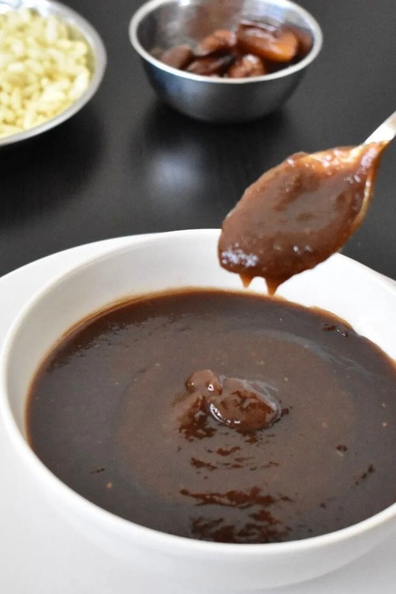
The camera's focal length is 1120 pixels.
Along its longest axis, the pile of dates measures 7.5 centimeters.
